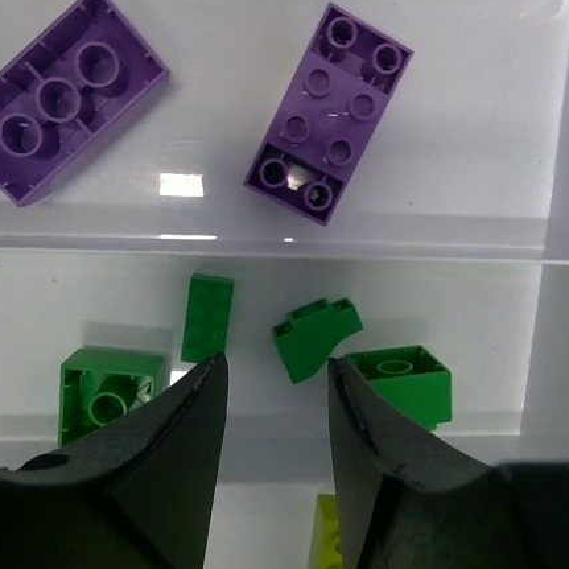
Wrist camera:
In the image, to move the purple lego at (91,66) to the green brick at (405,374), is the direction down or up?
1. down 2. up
1. down
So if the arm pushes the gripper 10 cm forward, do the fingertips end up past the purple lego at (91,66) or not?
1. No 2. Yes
2. Yes
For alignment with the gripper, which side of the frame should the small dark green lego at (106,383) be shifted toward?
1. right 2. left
1. right
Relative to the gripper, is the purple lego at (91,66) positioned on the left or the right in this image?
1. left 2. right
1. left
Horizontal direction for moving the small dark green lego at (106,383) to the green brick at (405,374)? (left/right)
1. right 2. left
1. right
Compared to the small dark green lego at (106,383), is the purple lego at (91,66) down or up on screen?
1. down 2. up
2. up
